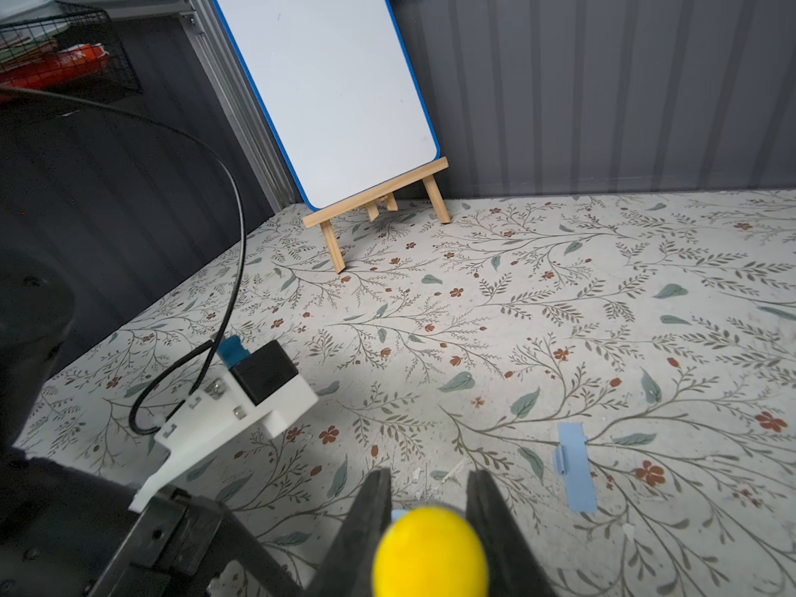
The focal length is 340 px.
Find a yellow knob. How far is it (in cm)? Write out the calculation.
Location: (430, 553)
Endpoints: (376, 554), (484, 554)
Apparent size = 484 - 376 = 108 px
True size ≈ 1.9 cm
Depth = focal length · true size / apparent size = 340 · 1.9 / 108 = 6.0 cm
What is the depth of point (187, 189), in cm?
66.8
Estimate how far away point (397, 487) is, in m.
0.258
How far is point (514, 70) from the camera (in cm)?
49.3
